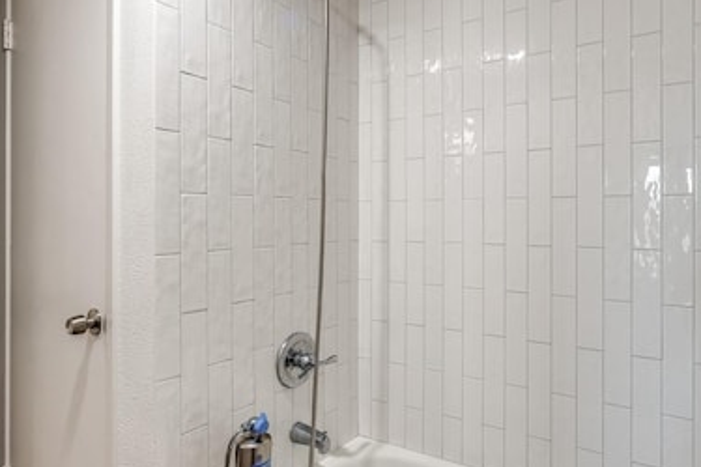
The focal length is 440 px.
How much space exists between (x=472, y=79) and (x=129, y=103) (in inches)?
40.0

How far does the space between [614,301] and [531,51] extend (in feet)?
2.69

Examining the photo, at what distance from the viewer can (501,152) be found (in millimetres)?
1406

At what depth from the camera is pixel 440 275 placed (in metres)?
1.56

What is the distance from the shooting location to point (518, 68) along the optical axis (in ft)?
4.48

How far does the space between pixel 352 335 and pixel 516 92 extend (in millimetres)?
1073

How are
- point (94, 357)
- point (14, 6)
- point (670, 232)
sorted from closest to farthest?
point (670, 232)
point (94, 357)
point (14, 6)

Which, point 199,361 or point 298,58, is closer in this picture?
point 199,361

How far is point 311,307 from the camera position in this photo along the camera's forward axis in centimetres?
155

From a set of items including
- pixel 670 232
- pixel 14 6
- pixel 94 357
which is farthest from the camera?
pixel 14 6

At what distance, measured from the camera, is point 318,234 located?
1.58 metres

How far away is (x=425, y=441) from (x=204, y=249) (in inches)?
41.1

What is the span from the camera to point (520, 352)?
1.38m

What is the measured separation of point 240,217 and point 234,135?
0.23 metres

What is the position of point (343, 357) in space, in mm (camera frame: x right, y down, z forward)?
(-9, 463, 1708)

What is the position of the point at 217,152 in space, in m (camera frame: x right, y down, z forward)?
(-0.34, -0.22, 1.25)

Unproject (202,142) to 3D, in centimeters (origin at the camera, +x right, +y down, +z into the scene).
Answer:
(-37, -24, 122)

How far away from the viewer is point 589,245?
1.24 m

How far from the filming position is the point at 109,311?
1.25m

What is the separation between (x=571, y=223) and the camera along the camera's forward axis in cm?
127

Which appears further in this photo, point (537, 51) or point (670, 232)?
point (537, 51)

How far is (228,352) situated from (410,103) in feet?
3.36

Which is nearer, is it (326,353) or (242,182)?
(242,182)
